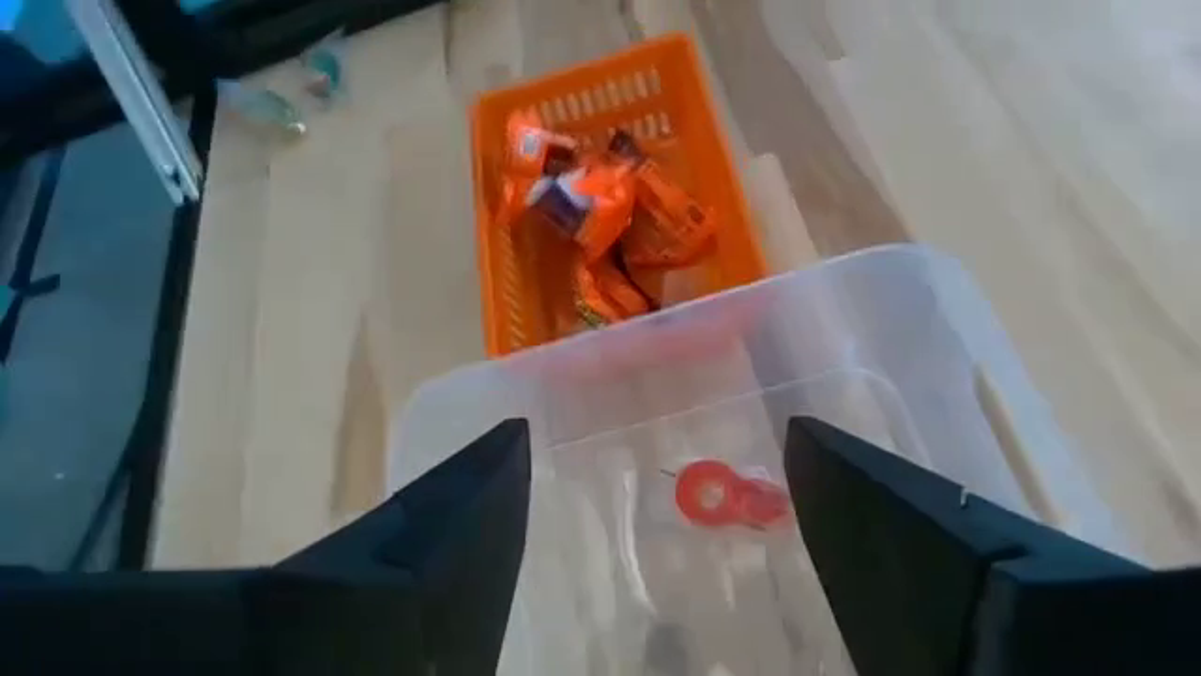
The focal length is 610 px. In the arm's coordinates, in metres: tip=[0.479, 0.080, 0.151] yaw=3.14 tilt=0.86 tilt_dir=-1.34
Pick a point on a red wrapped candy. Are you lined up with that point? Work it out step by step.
Red wrapped candy: pixel (729, 496)
Going straight down, the gripper lands at: (740, 555)
Offset right in the image ≈ -0.002 m
Offset up in the image ≈ 0.022 m
Image right, in the arm's axes = (cos(yaw), sin(yaw)) = (cos(3.14), sin(3.14)) = (-1.000, 0.002)
Image up, in the arm's axes = (-sin(yaw), cos(yaw)) = (-0.002, -1.000)
Move = offset right × image right + offset up × image up = -0.002 × (-1.000, 0.002) + 0.022 × (-0.002, -1.000) = (0.002, -0.022) m
Target = tip + move = (0.479, 0.080) + (0.002, -0.022) = (0.481, 0.058) m
Distance to move = √(0.002² + (-0.022)²) = 0.022 m
Lined up (within 0.02 m)? 0.022 ≥ 0.02, so no
